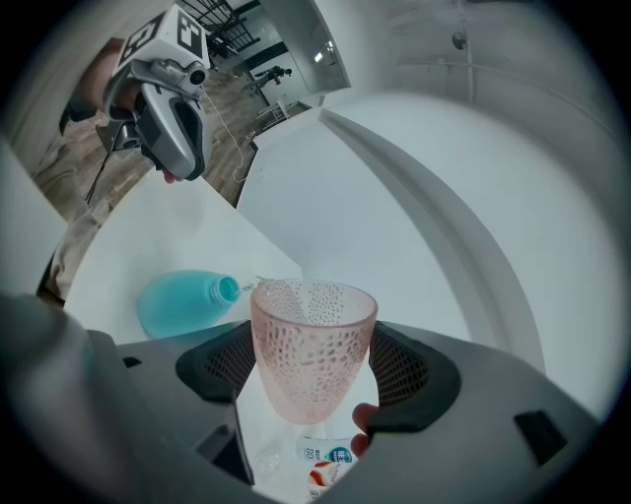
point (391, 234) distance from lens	0.664 m.
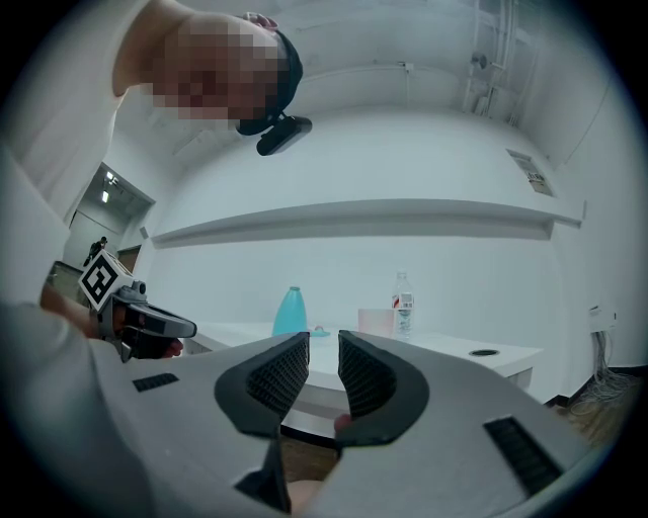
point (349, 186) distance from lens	0.946 m.
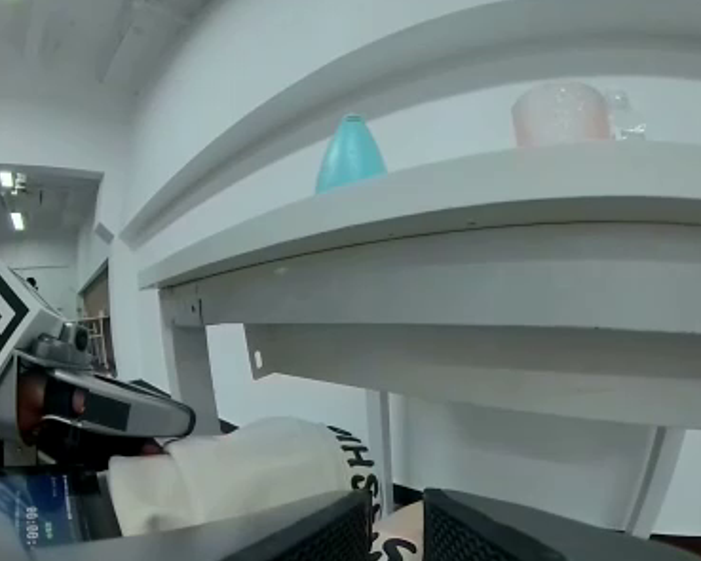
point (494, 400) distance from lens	0.175 m.
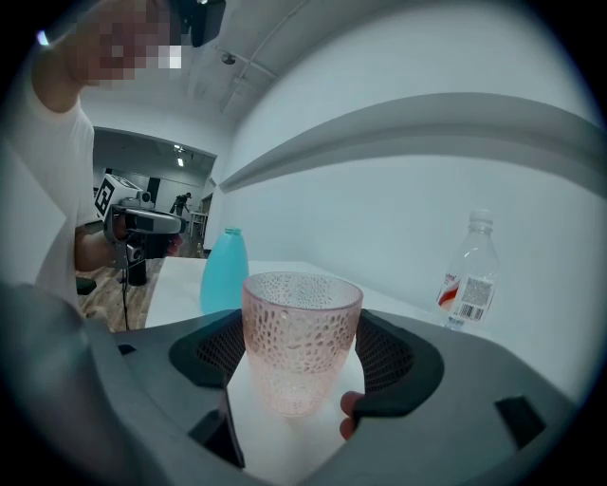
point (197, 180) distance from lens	4.598 m.
